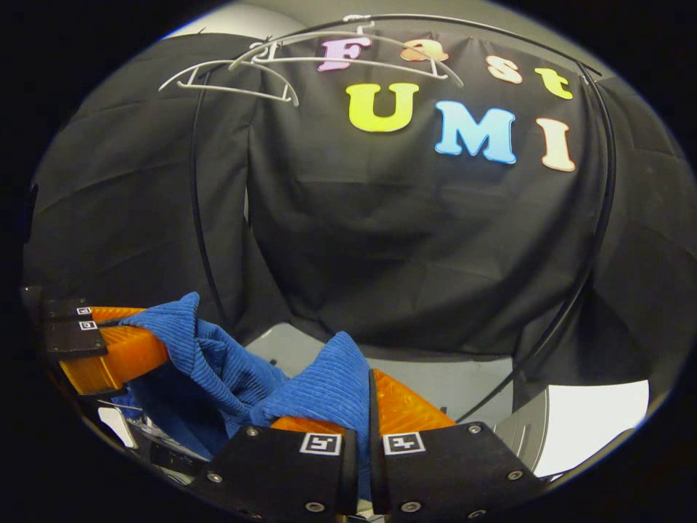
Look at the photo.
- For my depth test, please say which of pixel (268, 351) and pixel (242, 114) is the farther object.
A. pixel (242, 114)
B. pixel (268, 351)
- B. pixel (268, 351)
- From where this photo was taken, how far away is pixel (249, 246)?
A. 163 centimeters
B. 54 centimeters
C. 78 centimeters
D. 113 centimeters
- D. 113 centimeters
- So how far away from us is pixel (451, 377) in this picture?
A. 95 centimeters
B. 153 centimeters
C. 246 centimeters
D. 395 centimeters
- A. 95 centimeters
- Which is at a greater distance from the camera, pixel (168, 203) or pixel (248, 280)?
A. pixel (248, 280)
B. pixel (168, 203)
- A. pixel (248, 280)
